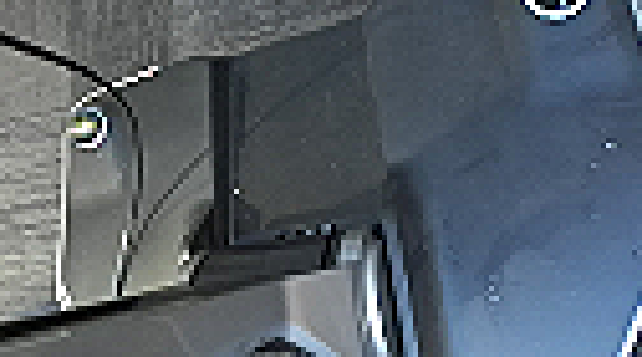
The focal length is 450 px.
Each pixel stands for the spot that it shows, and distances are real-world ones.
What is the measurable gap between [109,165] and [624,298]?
1.833 ft

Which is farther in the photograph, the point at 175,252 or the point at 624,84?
the point at 175,252

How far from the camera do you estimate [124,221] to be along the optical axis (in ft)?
1.755

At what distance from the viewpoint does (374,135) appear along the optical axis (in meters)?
0.476

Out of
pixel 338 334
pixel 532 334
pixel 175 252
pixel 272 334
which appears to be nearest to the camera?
pixel 272 334

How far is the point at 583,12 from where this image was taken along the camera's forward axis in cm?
39.4

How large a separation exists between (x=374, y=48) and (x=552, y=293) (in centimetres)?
28.6

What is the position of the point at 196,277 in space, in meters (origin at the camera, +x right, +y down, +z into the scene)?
(-0.107, 0.086, 0.380)

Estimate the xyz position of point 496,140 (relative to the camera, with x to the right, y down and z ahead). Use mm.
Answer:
(158, -34, 401)

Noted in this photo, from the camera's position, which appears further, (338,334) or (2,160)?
(2,160)

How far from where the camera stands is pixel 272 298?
0.240m

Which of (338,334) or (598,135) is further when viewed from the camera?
(598,135)

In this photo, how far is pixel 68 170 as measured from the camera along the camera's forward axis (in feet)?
1.913

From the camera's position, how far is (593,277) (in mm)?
351

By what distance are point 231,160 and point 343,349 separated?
0.297 meters

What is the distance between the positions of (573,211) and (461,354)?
151 mm

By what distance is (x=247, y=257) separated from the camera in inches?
15.00

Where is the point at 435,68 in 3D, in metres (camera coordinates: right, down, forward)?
(0.112, -0.107, 0.437)

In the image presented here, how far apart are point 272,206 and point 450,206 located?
0.195 meters

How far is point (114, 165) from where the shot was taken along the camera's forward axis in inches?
21.97

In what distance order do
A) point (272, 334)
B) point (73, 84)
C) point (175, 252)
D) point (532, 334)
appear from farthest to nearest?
point (73, 84) > point (175, 252) > point (532, 334) > point (272, 334)

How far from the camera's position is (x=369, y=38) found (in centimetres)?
47.1

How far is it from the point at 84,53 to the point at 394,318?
909mm
